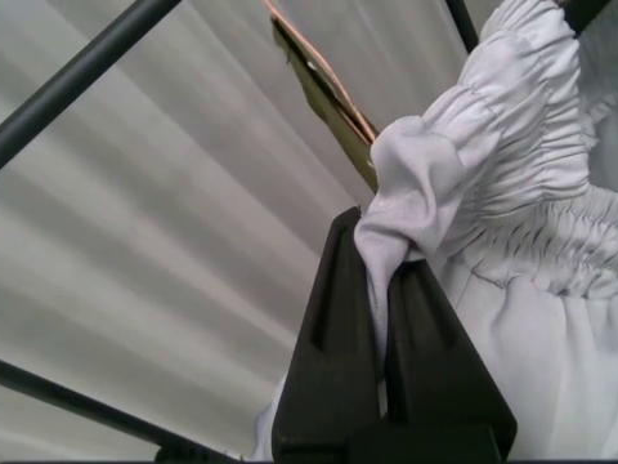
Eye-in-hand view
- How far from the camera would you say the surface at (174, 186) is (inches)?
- ~42.2 inches
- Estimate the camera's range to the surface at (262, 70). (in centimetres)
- ~109.0 centimetres
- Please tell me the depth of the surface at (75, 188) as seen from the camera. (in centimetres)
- ~95.6 centimetres
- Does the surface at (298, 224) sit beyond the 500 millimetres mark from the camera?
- Yes
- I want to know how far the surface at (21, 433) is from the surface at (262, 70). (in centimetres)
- ~111.4 centimetres
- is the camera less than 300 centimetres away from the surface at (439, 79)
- Yes
